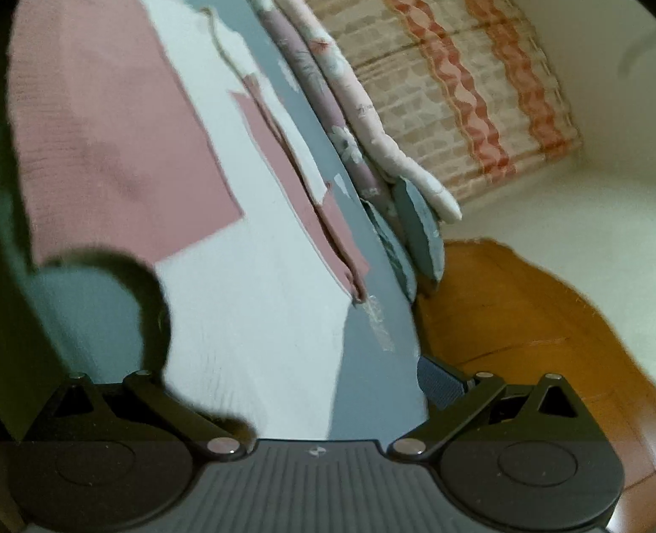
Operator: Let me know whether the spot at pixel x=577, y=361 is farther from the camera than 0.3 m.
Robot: yes
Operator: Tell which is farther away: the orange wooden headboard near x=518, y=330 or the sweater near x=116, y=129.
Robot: the orange wooden headboard
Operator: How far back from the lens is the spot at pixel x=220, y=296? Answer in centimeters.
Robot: 16.0 cm
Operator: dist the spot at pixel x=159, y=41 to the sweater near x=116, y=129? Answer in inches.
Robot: 5.3 in
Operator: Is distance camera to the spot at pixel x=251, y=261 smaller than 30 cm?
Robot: yes
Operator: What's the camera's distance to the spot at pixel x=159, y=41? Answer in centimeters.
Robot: 18.4 cm
